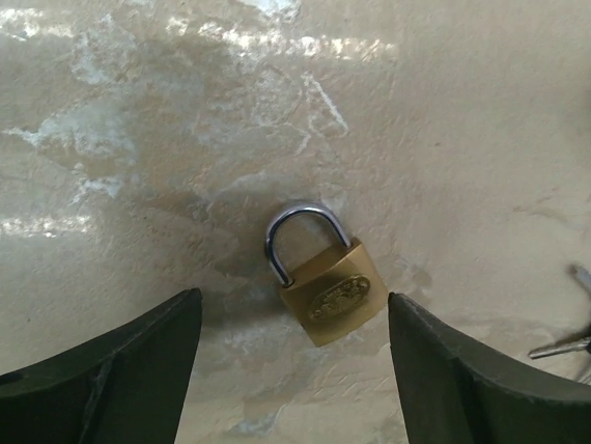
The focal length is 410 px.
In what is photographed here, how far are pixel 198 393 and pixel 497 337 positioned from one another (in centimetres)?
14.7

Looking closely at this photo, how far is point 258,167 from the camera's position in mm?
142

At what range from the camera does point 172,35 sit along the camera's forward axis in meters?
0.123

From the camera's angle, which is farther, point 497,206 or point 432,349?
point 497,206

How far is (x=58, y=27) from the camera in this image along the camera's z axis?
0.116m

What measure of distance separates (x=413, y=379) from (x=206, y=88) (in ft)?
0.350

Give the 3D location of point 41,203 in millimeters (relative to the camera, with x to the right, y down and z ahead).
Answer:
(-79, -6, 130)

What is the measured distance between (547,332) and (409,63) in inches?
6.40

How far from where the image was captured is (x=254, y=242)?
151mm

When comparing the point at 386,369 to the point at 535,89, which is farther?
the point at 386,369

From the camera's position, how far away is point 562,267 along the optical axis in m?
0.194

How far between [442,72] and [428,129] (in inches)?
0.82

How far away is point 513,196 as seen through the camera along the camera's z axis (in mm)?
173

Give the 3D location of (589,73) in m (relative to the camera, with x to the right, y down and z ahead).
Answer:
(0.122, -0.062, 0.161)

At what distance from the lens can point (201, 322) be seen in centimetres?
15.5

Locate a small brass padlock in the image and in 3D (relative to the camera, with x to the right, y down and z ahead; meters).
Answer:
(328, 288), at (0.012, 0.025, 0.151)

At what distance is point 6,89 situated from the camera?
0.118m

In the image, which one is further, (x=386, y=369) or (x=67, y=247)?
(x=386, y=369)
